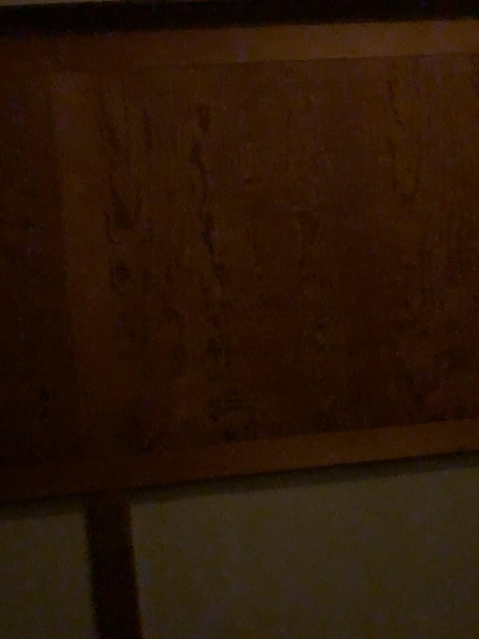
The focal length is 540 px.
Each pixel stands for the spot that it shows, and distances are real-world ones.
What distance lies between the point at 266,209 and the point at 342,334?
44 cm

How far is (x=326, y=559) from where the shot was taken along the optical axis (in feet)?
5.45

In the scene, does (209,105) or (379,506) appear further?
(379,506)

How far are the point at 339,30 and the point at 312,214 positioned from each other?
55 cm

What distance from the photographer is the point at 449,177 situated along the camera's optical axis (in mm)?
1641

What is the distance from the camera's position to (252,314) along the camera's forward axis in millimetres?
1586

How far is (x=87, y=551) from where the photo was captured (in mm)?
1565

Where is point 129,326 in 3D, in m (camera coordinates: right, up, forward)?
(-0.31, -0.04, 1.55)

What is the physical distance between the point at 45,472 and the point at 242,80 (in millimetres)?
1268

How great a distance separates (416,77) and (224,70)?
58 centimetres

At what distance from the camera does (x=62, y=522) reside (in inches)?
61.7

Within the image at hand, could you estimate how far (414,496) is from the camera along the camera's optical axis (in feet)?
5.53

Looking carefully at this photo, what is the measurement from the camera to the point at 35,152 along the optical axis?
4.92ft

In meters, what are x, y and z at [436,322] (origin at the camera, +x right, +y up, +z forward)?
(0.61, -0.03, 1.65)

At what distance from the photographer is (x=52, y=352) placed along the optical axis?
1.52 meters

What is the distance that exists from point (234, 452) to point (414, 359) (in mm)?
617

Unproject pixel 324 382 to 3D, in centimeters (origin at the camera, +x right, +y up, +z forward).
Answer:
(26, -21, 162)

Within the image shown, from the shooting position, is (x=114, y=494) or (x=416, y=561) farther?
(x=416, y=561)

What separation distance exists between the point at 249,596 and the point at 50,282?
3.66 feet

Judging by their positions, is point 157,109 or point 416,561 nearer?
point 157,109

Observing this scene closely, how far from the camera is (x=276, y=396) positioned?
1.60 metres
